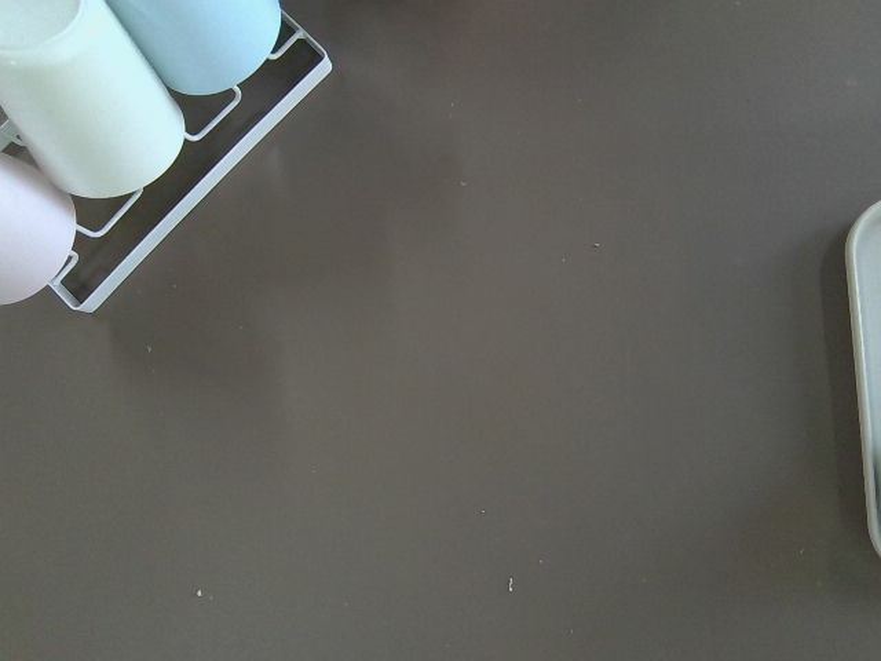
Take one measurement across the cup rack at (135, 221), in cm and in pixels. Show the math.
Actual span ≈ 22.8 cm
Edges: (51, 288), (303, 31)
Span in pixels = sqrt((303 - 51)^2 + (288 - 31)^2) = 360 px
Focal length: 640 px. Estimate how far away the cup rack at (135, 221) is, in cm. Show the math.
Depth = focal length * actual span / span in pixels = 640 * 22.8 / 360 = 40.5 cm
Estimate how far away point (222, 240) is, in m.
0.406
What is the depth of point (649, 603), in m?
0.361
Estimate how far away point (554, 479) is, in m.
0.373
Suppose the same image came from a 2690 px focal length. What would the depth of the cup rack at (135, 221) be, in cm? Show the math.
Depth = focal length * actual span / span in pixels = 2690 * 22.8 / 360 = 170.4 cm
